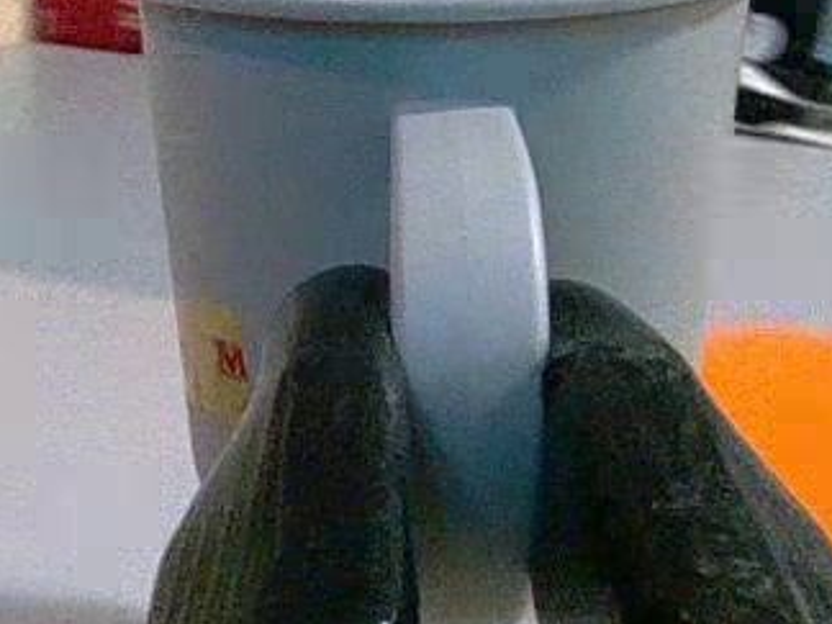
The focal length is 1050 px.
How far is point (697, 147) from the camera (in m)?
0.127
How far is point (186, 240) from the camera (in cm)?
13.9
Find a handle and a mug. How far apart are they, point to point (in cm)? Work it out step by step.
Handle: at (471, 252), depth ≈ 8.2 cm
Mug: at (471, 104), depth ≈ 10.3 cm
Offset across the image ≈ 1.5 cm
Depth offset = 10.3 - 8.2 = 2.1 cm
Straight-line distance = √(offset across the image² + depth offset²) = √(1.5² + 2.1²) = 2.6 cm
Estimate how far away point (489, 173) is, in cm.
8.9
